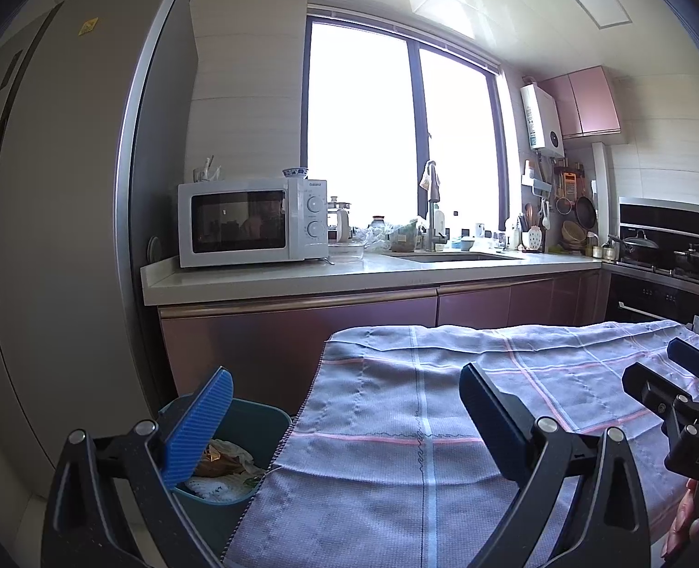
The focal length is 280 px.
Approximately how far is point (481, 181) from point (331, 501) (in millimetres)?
1928

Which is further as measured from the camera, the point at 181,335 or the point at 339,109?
the point at 339,109

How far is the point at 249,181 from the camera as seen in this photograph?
72.3cm

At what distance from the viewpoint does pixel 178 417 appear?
0.227 ft

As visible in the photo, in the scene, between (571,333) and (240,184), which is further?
(240,184)

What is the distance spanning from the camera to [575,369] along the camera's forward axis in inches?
12.30

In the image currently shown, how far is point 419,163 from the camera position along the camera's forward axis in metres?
1.44

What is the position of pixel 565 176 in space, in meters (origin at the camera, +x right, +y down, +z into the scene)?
(1.717, -0.858, 1.630)

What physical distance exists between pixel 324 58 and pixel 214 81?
2.031 ft

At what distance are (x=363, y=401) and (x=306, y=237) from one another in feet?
1.99

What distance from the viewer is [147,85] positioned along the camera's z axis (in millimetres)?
408

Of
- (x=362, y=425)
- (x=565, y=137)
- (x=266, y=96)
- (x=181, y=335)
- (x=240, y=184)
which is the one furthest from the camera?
(x=565, y=137)

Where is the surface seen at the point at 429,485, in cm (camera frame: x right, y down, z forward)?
(6.4, 15.9, 17.5)

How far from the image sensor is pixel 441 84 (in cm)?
142.7

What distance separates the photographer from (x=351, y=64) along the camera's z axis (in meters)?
1.22

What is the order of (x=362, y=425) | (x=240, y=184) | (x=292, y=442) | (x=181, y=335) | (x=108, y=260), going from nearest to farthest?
(x=292, y=442) → (x=362, y=425) → (x=108, y=260) → (x=181, y=335) → (x=240, y=184)

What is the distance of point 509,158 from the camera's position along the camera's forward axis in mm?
1630

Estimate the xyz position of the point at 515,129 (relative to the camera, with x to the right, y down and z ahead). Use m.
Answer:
(1.172, -1.086, 1.512)

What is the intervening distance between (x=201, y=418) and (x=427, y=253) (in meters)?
1.27

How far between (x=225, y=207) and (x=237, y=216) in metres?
0.04

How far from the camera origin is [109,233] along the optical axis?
1.264 ft

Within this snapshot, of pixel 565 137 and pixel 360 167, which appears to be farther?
pixel 565 137

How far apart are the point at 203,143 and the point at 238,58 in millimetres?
468
